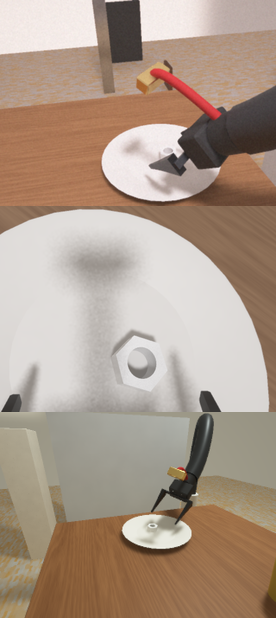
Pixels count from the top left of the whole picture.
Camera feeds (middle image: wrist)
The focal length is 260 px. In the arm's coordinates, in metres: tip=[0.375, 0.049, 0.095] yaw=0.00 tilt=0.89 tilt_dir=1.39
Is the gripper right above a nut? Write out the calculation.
Nut: pixel (152, 359)
Where the gripper would land if it went straight down: (95, 395)
Gap right in the picture ~ 0.038 m
Gap up in the picture ~ 0.022 m
Picture right, in the arm's axes = (cos(yaw), sin(yaw)) = (cos(0.00), sin(0.00)) = (1.000, 0.000)
Picture up, in the arm's axes = (-sin(yaw), cos(yaw)) = (0.000, 1.000)
Move = gap right * picture right + gap up * picture up = 0.038 * (1.000, 0.000) + 0.022 * (0.000, 1.000) = (0.038, 0.022) m
New position = tip + move = (0.375, 0.049) + (0.038, 0.022) = (0.413, 0.071) m
Distance to move = sqrt(0.038**2 + 0.022**2) = 0.044 m
Lined up (within 0.02 m)? 0.044 >= 0.02, so no
